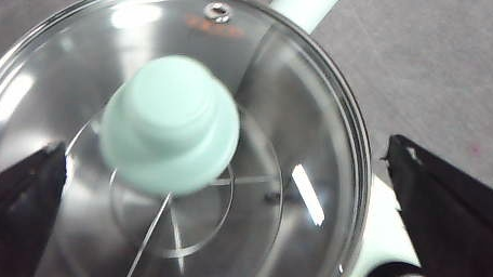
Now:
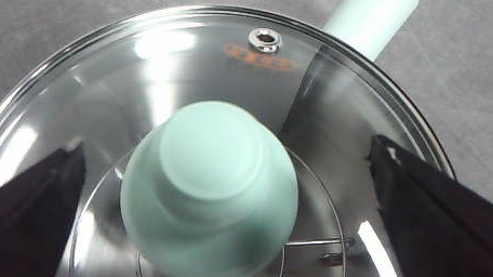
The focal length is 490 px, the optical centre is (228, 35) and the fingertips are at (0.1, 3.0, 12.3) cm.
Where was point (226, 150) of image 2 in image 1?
[183, 91]
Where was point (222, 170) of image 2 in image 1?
[180, 106]
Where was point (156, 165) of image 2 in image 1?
[130, 102]
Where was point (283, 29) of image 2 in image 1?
[233, 3]
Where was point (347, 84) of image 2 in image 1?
[287, 52]
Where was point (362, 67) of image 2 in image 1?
[297, 36]
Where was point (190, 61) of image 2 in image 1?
[156, 29]
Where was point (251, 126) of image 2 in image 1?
[203, 74]
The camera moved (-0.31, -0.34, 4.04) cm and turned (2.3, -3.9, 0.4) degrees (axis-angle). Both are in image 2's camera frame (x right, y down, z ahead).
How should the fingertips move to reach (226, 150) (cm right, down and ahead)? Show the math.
Match in image 1: (183, 91)
Lens distortion: small
Corrected for the turn = (183, 91) rotated by (-2.3, 3.9, -0.4) degrees = (217, 111)
Disparity in y = 111 - 150 = -39 px
Pixels from centre = 111 - 35 = 76 px
Depth = (focal length * move down - pixels from centre * move ahead) / disparity = (490 * (-0.34) - 76 * 4.04) / (-39) = (-166.6 - 307.04) / (-39) = -473.64 / (-39) = 12.1 cm
Right of the camera = (x - centre x) * depth / focal length = (226 - 228) * 12.1 / 490 = 0.0 cm
Down from the camera = (y - centre y) * depth / focal length = (150 - 35) * 12.1 / 490 = 2.8 cm
Offset = (right, down, depth) - fingertips = (0.0, 2.8, 12.1) - (0.1, 3.0, 12.3) = (-0.1, -0.2, -0.2) cm
Between the fingers? yes
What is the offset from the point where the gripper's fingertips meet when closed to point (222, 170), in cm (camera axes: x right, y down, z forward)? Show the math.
Match in image 1: (180, 106)
Lens distortion: small
Corrected for the turn = (180, 106) rotated by (-2.3, 3.9, -0.4) degrees = (214, 126)
Disparity in y = 126 - 170 = -44 px
Pixels from centre = 126 - 35 = 91 px
Depth = (focal length * move down - pixels from centre * move ahead) / disparity = (490 * (-0.34) - 91 * 4.04) / (-44) = (-166.6 - 367.64) / (-44) = -534.24 / (-44) = 12.1 cm
Right of the camera = (x - centre x) * depth / focal length = (222 - 228) * 12.1 / 490 = -0.1 cm
Down from the camera = (y - centre y) * depth / focal length = (170 - 35) * 12.1 / 490 = 3.3 cm
Offset = (right, down, depth) - fingertips = (-0.1, 3.3, 12.1) - (0.1, 3.0, 12.3) = (-0.2, 0.3, -0.2) cm
Between the fingers? yes
